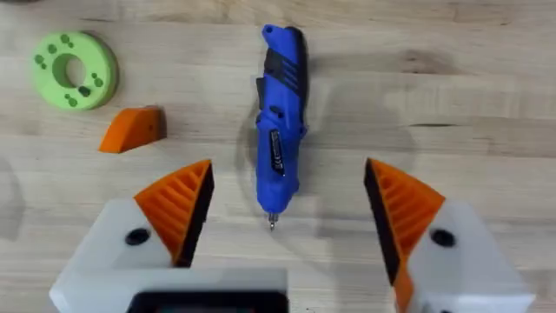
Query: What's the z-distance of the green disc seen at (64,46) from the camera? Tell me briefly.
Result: Close to 347 millimeters.
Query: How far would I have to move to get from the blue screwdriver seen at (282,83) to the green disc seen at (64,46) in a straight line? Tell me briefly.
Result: My estimate is 243 millimeters.
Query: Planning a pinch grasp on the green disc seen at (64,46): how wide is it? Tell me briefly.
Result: About 89 millimeters, judging by the image.
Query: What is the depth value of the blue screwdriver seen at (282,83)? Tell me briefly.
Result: I'd say 331 millimeters.
